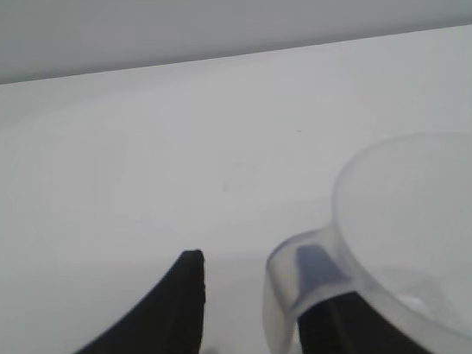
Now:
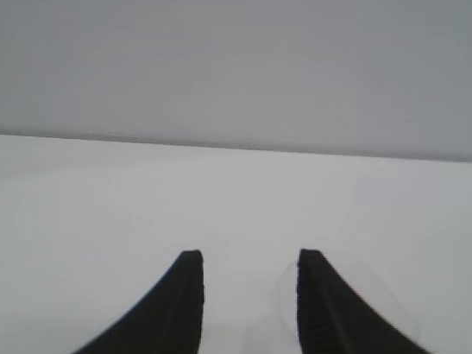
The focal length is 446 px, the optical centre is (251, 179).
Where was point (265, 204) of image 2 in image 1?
[304, 109]
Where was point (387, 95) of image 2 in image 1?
out of view
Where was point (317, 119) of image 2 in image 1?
out of view
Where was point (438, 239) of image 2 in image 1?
out of view
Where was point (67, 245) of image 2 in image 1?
[50, 201]
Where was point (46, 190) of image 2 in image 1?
[27, 138]
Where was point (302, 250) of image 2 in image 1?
moved
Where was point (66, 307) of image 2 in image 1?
[44, 283]
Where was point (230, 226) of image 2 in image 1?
[258, 145]
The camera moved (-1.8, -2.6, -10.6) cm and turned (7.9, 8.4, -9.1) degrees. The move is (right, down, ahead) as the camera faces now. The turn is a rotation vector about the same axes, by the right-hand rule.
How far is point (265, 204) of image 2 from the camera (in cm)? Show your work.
In image 1: (304, 109)
Lens distortion: small
With the camera's turn undone = (304, 109) rotated by (-7.9, -8.4, 9.1) degrees = (244, 175)
Disparity in y = 175 − 204 = -29 px
Pixels from centre = 175 − 179 = -4 px
Depth = (focal length × move down − pixels from centre × move ahead) ÷ disparity = (446 × (-2.6) − (-4) × (-10.6)) ÷ (-29) = (-1159.6 − 42.4) ÷ (-29) = -1202 ÷ (-29) = 41.4 cm
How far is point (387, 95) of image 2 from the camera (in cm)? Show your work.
In image 1: out of view, so can't triangulate
Depth by eye ≈ 46.8 cm
